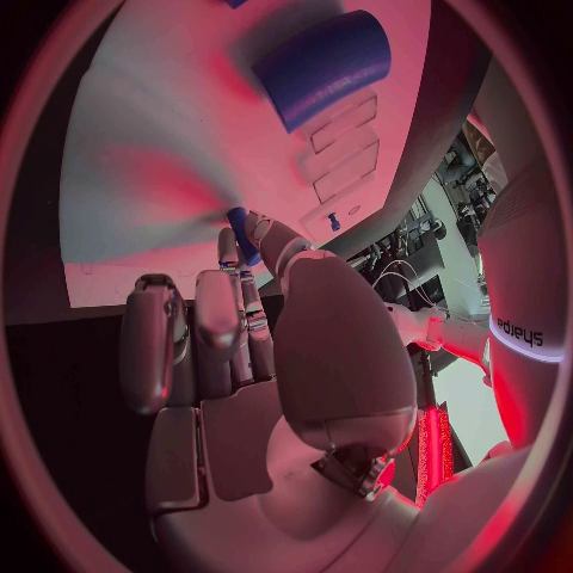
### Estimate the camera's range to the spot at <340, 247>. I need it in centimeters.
About 45.2 centimeters from the camera.

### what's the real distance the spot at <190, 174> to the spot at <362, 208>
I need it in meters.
0.261 meters

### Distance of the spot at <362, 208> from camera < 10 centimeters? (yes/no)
no

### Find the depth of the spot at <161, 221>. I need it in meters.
The spot at <161, 221> sits about 0.102 meters away.

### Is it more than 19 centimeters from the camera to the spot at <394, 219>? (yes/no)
yes

